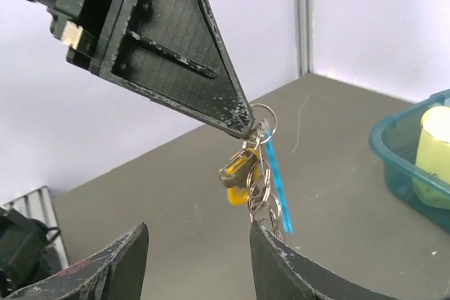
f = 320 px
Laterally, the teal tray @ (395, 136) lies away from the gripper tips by 28.2 cm to the right.
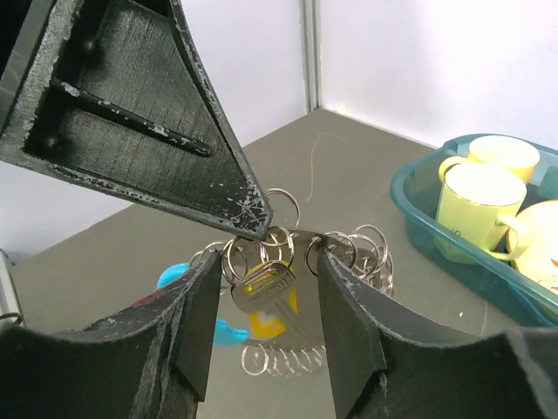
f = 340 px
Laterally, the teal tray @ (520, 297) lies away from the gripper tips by 25.4 cm to the right.
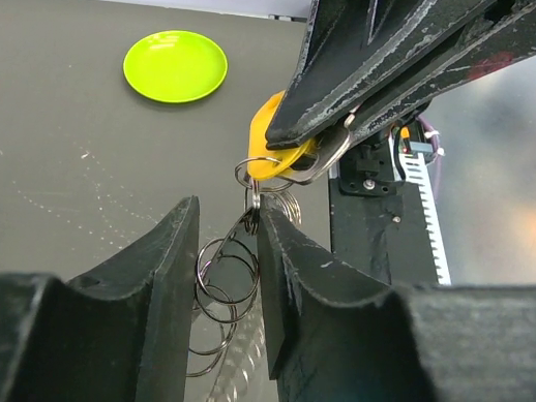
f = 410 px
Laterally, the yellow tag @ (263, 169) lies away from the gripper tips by 1.1 cm to the right.
